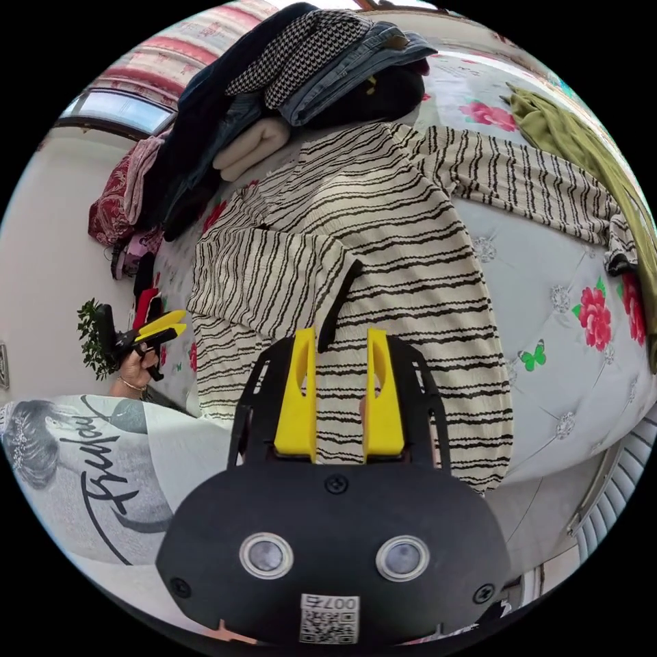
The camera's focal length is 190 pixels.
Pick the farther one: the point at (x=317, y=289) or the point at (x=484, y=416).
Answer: the point at (x=317, y=289)
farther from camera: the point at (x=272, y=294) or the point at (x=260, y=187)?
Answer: the point at (x=260, y=187)
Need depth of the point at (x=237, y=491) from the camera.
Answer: 0.041 m
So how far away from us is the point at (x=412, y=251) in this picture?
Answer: 0.178 m
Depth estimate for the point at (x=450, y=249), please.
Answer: 0.160 m
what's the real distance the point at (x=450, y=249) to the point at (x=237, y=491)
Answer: 0.230 m
